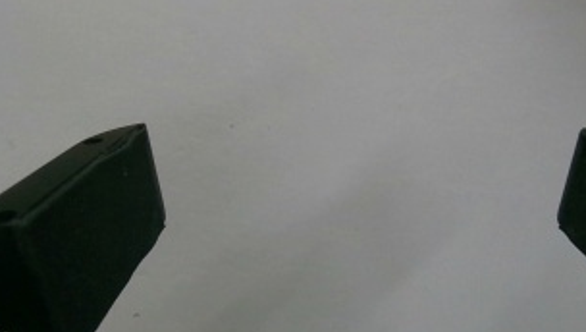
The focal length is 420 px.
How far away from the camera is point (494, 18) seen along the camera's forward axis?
240mm

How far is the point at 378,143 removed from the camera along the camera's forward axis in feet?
0.62

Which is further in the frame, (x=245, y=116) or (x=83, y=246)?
(x=245, y=116)

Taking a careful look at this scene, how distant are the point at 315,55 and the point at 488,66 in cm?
9.5

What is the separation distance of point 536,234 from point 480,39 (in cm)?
11.8

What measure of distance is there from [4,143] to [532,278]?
0.725 ft

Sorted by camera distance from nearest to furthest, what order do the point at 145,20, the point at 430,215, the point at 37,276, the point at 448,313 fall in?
the point at 37,276 < the point at 448,313 < the point at 430,215 < the point at 145,20

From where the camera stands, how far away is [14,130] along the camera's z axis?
7.21 inches

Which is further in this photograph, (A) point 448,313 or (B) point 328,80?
(B) point 328,80

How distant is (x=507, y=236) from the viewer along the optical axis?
6.68 inches

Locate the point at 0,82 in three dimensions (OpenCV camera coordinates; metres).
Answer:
(-0.125, -0.036, 0.195)

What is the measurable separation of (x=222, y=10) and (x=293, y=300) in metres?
0.15

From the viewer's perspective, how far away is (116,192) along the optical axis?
80 millimetres

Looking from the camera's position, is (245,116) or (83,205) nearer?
(83,205)

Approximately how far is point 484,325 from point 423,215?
49 millimetres

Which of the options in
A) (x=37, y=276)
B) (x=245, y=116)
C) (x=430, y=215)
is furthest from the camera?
(x=245, y=116)

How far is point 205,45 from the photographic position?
0.21 m

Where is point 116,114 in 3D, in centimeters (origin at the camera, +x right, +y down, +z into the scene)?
(-7.5, -2.2, 19.0)

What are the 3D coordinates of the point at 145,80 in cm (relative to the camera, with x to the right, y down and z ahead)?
(-6.7, -3.9, 20.1)

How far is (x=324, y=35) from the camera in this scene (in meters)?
0.22

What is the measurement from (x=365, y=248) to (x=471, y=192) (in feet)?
0.19

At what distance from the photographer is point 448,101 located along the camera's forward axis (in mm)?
205

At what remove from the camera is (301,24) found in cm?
22.6
